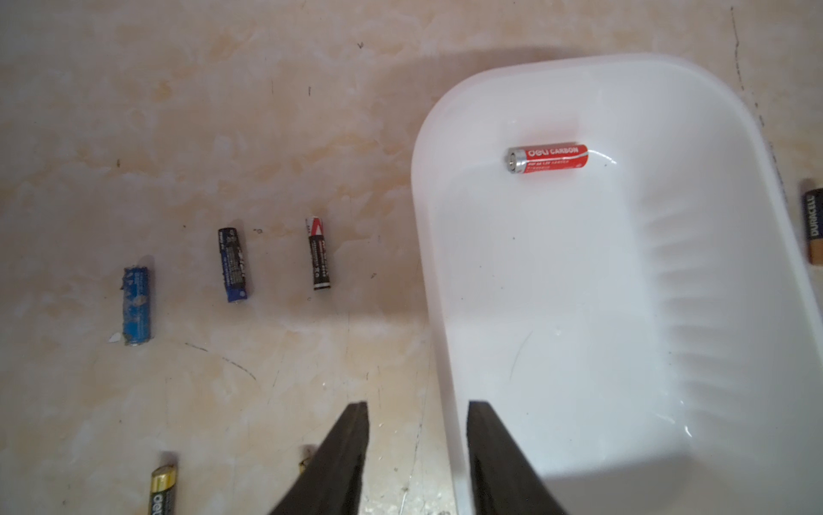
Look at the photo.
lateral/vertical alignment correction for the black-and-gold battery at x=164, y=476
=> 5.5 inches left / 3.4 inches down.
